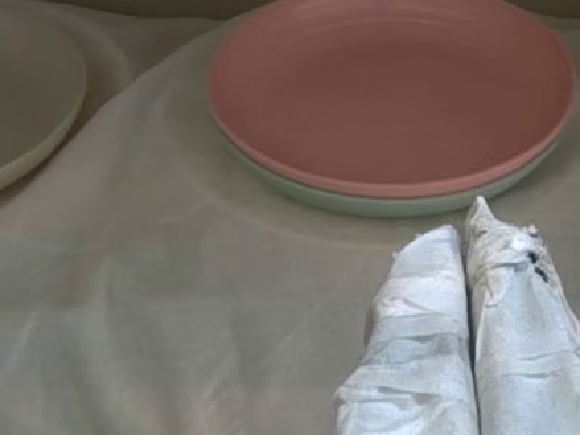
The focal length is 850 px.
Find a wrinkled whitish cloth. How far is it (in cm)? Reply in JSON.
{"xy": [0, 394], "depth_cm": 40.8}
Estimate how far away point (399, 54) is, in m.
0.51
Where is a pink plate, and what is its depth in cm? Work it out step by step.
Location: (387, 81)
Opposite edges: (210, 89), (574, 89)
Span in the image = 574 - 210 = 364 px
Physical span ≈ 18.9 cm
Distance from the camera = focal length * physical span / span in the image = 850 * 18.9 / 364 = 44.1 cm
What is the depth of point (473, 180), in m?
0.39
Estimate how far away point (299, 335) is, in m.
0.41
